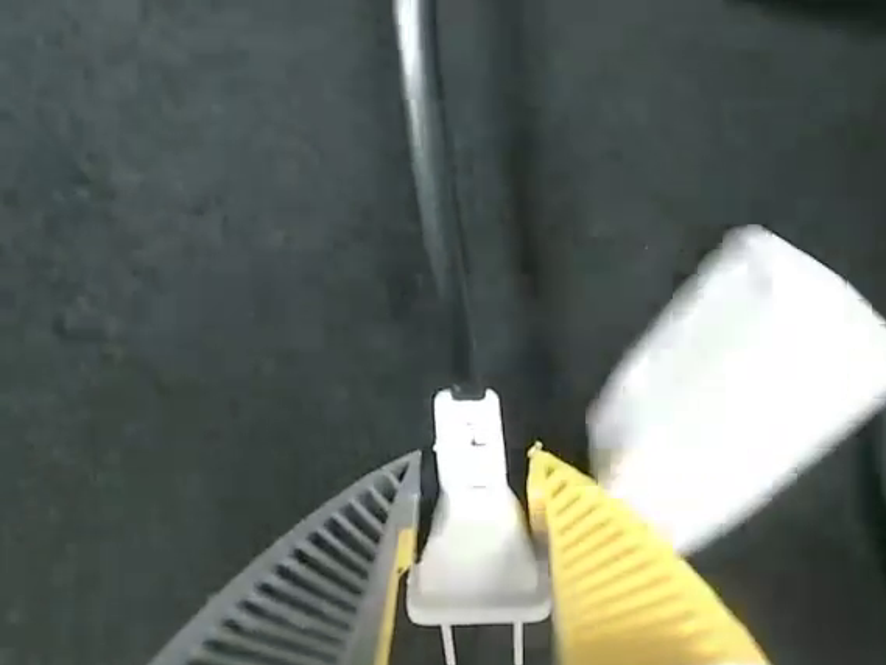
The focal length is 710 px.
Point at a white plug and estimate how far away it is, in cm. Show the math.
Location: (478, 575)
Edge pixels: (478, 401), (478, 623)
Size in the image = 623 - 401 = 222 px
Actual size ≈ 3.6 cm
Depth = focal length * actual size / size in the image = 710 * 3.6 / 222 = 11.5 cm
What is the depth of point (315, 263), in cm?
12.4
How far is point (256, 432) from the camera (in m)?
0.14
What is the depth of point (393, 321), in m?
0.13
